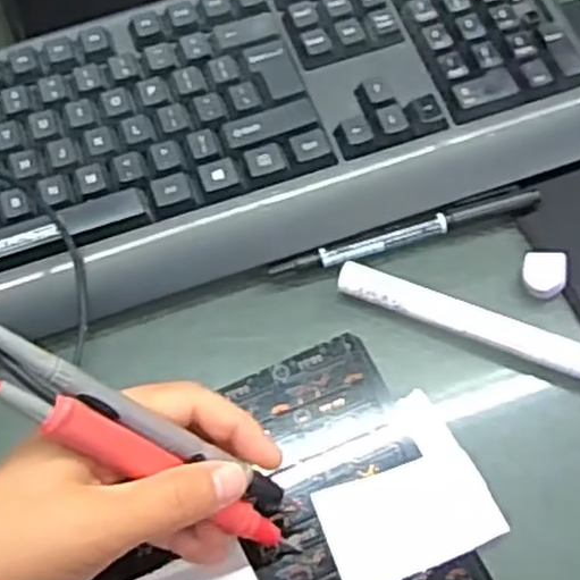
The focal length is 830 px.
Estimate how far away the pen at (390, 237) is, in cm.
41.7
